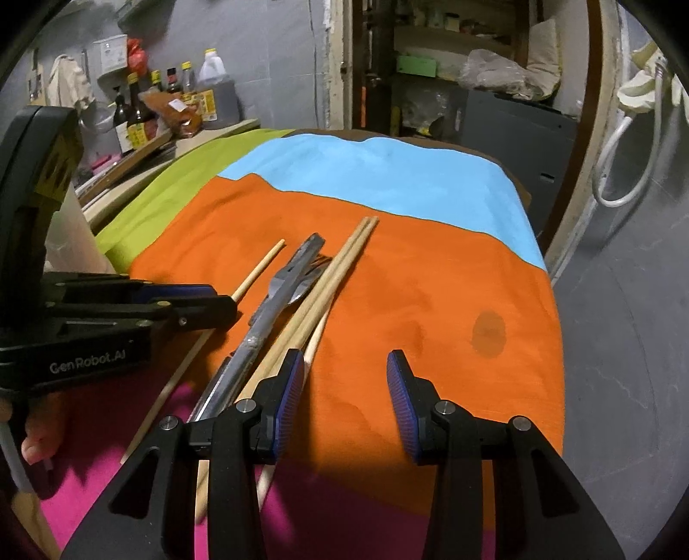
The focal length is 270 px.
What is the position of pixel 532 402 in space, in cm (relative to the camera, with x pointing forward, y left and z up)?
(10.6, -10.3, -6.2)

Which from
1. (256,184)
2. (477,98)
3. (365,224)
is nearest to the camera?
(365,224)

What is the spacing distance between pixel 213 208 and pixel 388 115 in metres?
1.360

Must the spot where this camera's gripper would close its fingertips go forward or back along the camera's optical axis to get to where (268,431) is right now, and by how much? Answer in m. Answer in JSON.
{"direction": "back", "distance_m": 0.062}

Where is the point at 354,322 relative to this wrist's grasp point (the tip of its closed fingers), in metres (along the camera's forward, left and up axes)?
(0.019, -0.006, 0.017)

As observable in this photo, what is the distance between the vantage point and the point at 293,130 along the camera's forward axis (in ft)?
1.335

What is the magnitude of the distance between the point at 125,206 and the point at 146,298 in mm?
374

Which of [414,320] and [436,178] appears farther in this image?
[436,178]

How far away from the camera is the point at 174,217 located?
0.757ft

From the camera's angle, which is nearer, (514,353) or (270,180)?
(514,353)

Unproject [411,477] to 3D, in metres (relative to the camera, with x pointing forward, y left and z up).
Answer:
(0.089, -0.030, -0.081)

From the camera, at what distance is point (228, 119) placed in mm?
568

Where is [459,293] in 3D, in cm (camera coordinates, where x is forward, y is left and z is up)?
(15.8, -7.5, -0.4)

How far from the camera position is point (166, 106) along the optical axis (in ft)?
1.531

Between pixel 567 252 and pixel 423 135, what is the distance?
121.7 cm

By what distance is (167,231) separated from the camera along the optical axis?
215 mm

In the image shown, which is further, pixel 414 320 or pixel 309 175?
pixel 309 175

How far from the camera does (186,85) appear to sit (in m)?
0.548

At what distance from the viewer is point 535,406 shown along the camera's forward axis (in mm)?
104

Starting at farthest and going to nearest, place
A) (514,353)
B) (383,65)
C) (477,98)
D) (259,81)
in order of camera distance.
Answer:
(383,65)
(477,98)
(259,81)
(514,353)

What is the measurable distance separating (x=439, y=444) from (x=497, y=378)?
0.079 m

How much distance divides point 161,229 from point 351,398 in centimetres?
24.5

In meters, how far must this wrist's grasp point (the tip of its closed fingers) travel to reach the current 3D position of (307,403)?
0.028

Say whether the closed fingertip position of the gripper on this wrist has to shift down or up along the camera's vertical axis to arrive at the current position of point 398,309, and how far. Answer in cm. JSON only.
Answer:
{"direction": "up", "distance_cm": 2.4}

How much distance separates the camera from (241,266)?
0.593 feet

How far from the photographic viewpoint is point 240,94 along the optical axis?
0.570 m
